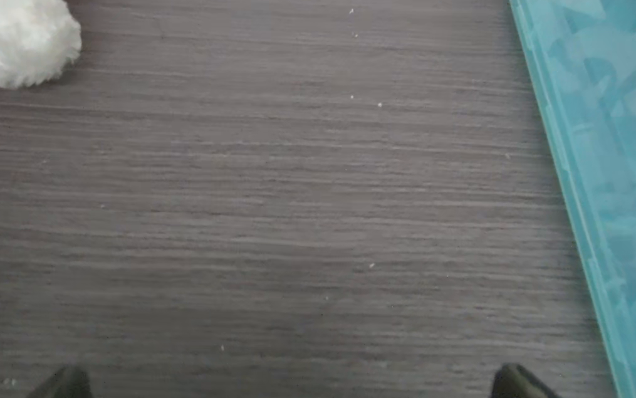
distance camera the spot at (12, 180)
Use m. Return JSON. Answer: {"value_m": 0.162}
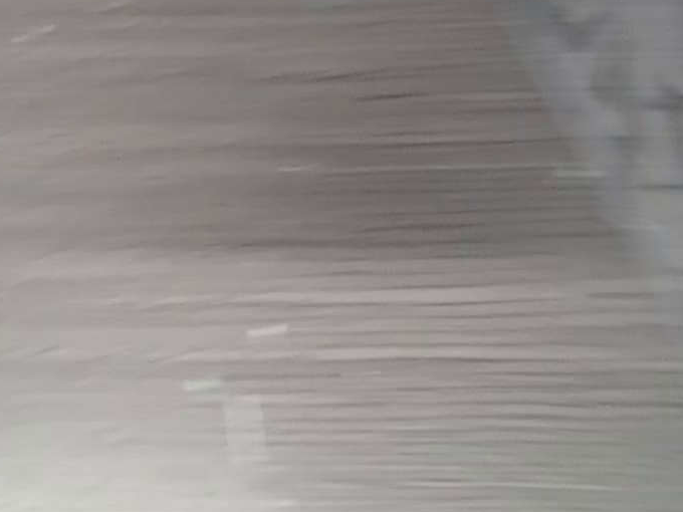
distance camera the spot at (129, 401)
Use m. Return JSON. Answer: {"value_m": 0.177}
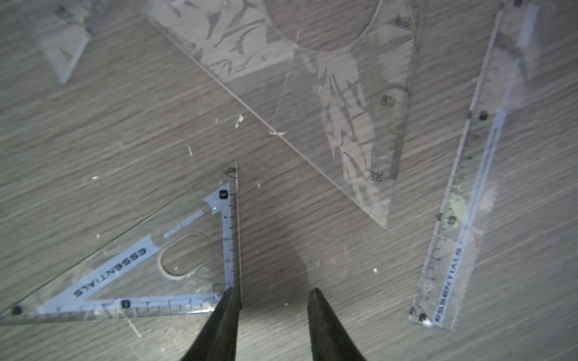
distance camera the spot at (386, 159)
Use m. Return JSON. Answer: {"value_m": 0.096}
